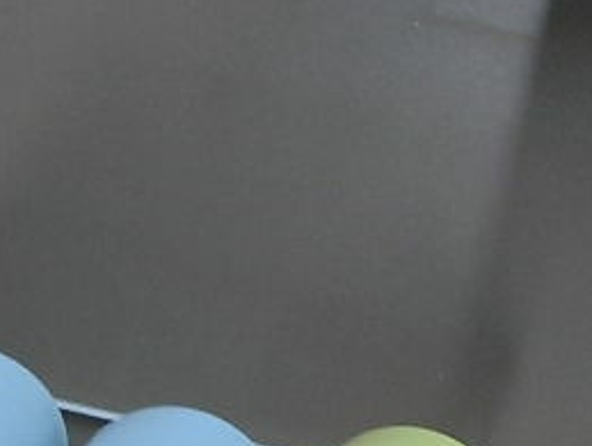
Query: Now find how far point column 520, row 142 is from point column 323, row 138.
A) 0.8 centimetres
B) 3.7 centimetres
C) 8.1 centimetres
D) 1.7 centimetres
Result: C
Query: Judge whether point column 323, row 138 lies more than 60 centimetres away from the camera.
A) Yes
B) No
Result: B
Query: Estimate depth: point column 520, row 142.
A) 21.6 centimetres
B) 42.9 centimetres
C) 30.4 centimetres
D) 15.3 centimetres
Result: B
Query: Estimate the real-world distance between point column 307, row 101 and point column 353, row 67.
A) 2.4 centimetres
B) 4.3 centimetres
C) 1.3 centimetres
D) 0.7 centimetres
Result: A
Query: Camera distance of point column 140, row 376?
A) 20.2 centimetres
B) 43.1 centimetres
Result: B
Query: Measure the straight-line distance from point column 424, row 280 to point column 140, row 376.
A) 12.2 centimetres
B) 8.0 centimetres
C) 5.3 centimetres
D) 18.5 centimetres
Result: A
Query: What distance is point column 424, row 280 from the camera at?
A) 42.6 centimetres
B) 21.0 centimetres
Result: A
